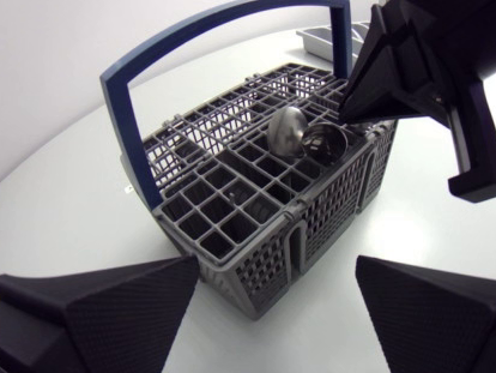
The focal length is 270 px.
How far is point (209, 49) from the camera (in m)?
0.70
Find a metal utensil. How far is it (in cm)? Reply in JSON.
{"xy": [286, 126], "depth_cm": 17.1}
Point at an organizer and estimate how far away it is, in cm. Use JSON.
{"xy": [253, 209], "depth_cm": 16.1}
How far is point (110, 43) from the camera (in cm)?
49.0
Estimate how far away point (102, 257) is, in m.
0.27
